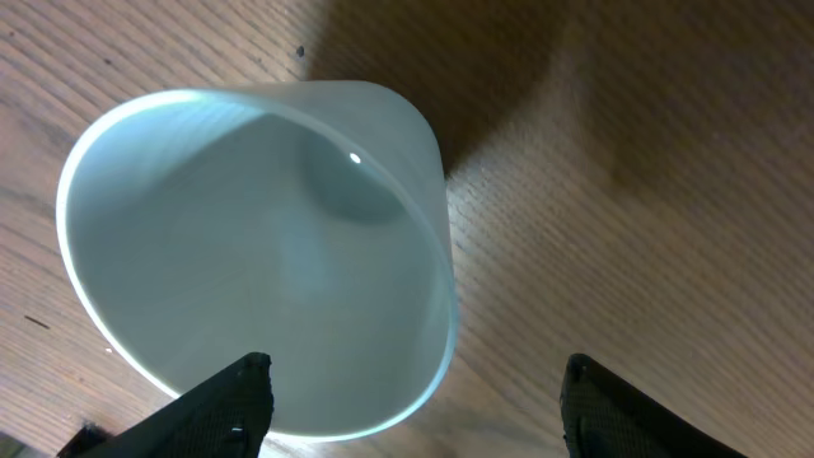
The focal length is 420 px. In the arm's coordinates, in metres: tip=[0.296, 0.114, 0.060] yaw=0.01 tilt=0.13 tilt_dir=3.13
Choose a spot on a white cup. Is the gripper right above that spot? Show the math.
White cup: at (252, 222)
Where the gripper would land: (405, 379)
Gap right in the picture ≈ -0.054 m
Gap up in the picture ≈ 0.018 m
Picture right, in the arm's axes = (cos(yaw), sin(yaw)) = (cos(0.01), sin(0.01)) = (1.000, 0.010)
Picture up, in the arm's axes = (-sin(yaw), cos(yaw)) = (-0.010, 1.000)
Move = gap right × picture right + gap up × picture up = -0.054 × (1.000, 0.010) + 0.018 × (-0.010, 1.000) = (-0.054, 0.017) m
New position = tip + move = (0.296, 0.114) + (-0.054, 0.017) = (0.242, 0.131) m
Length of the move = √((-0.054)² + 0.017²) = 0.057 m
Lined up (within 0.02 m)? 0.057 ≥ 0.02, so no
